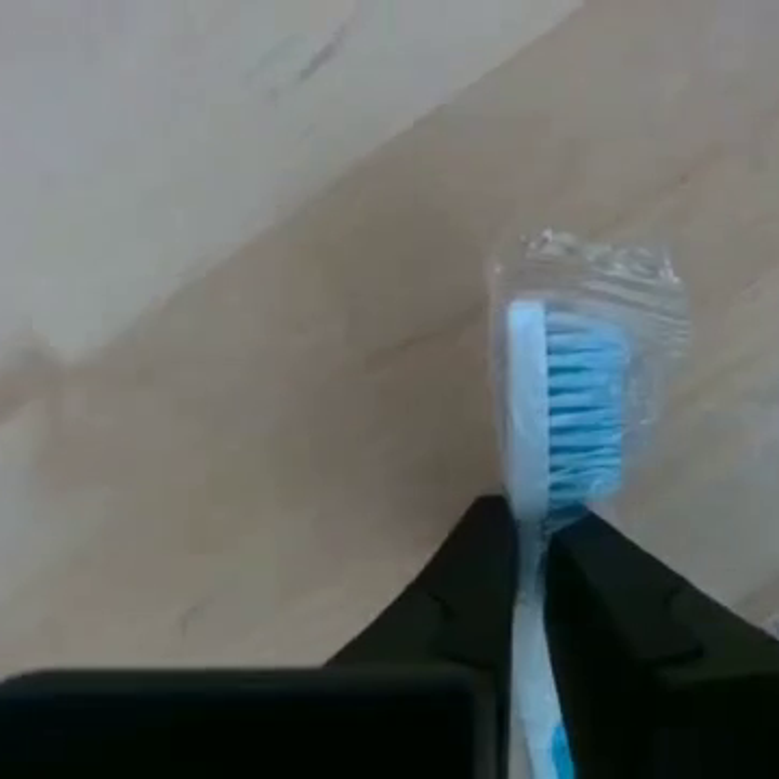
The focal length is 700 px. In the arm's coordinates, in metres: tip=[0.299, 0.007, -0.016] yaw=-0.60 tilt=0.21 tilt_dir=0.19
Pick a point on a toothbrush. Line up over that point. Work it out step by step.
Toothbrush: at (565, 347)
Where the gripper would land: (518, 517)
Gap right in the picture ~ 0.002 m
Gap up in the picture ~ 0.029 m
Picture right, in the arm's axes = (cos(yaw), sin(yaw)) = (cos(-0.60), sin(-0.60)) = (0.825, -0.565)
Picture up, in the arm's axes = (-sin(yaw), cos(yaw)) = (0.565, 0.825)
Move = gap right * picture right + gap up * picture up = 0.002 * (0.825, -0.565) + 0.029 * (0.565, 0.825) = (0.018, 0.023) m
New position = tip + move = (0.299, 0.007) + (0.018, 0.023) = (0.317, 0.030) m
Distance to move = sqrt(0.018**2 + 0.023**2) = 0.029 m
Lined up to begin with (within 0.02 m)? 0.029 >= 0.02, so no
